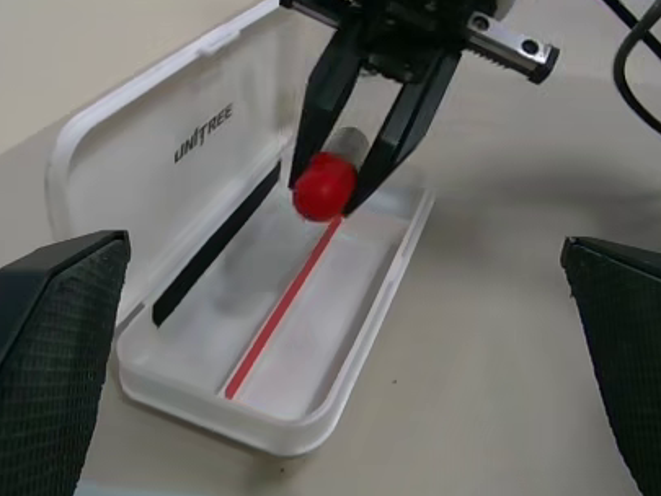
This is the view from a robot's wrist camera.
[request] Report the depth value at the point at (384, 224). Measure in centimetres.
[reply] 33.0
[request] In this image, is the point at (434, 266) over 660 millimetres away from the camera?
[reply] nope
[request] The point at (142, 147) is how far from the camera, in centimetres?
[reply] 23.1
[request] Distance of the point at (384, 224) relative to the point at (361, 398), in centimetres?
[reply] 11.0
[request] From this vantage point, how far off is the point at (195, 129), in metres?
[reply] 0.268
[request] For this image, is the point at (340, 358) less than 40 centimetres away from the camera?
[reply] yep
